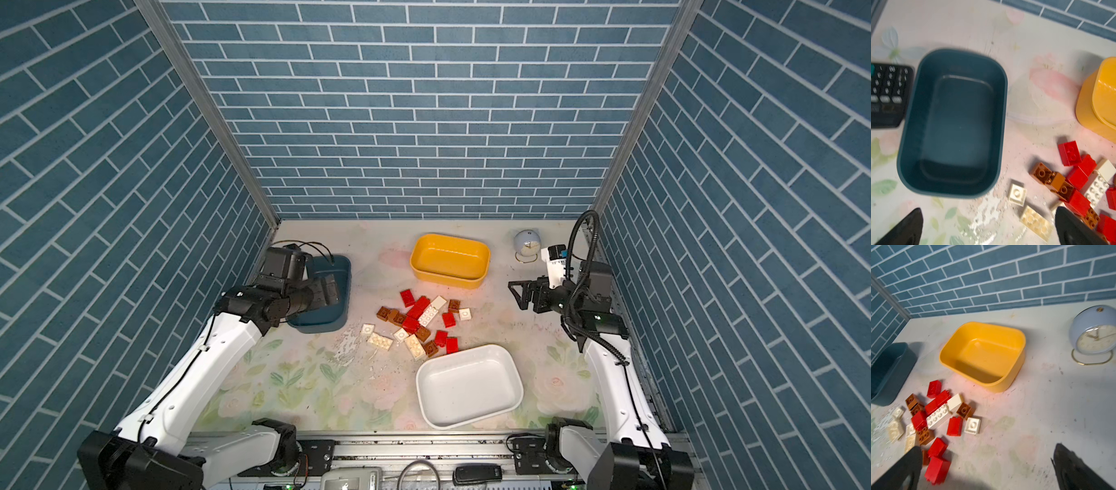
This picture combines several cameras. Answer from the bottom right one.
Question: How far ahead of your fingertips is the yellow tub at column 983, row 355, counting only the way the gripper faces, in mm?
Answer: 361 mm.

